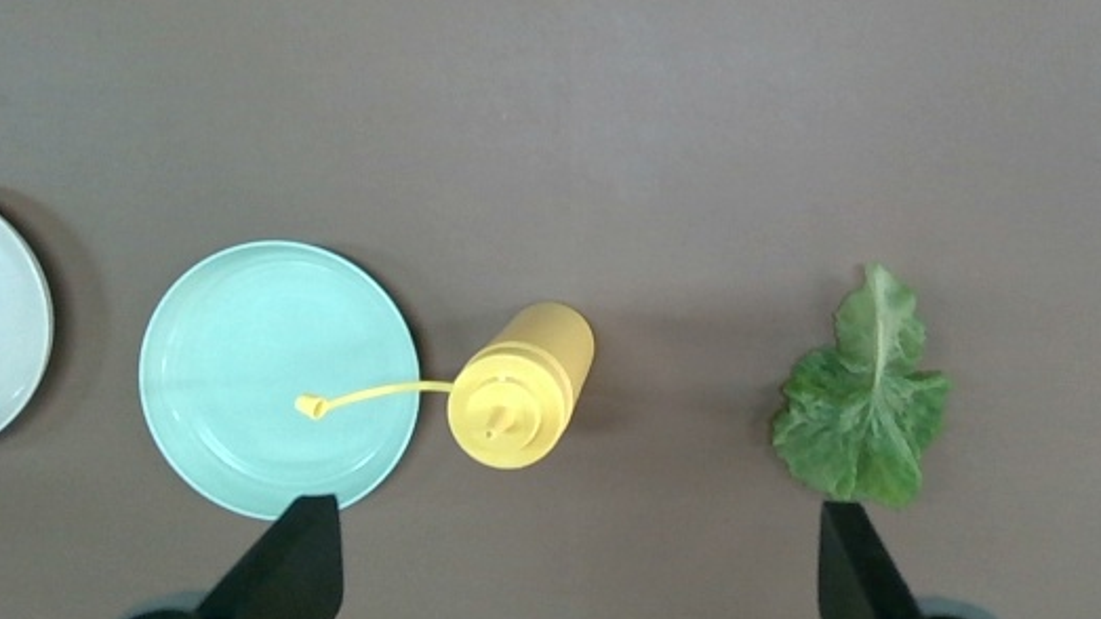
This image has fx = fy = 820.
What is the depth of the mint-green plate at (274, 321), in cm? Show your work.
True size ≈ 19.5 cm
Edges: (142, 402), (415, 352)
Size in pixels = √((415 - 142)² + (402 - 352)²) = 278 px
Distance from the camera = focal length · true size / size in pixels = 820 · 19.5 / 278 = 57.5 cm
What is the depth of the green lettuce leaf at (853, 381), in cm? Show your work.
True size ≈ 10.6 cm
Edges: (798, 363), (942, 411)
Size in pixels = √((942 - 798)² + (411 - 363)²) = 152 px
Distance from the camera = focal length · true size / size in pixels = 820 · 10.6 / 152 = 57.2 cm
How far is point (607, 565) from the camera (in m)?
0.594
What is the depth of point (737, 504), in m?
0.590
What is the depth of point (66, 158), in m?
0.582
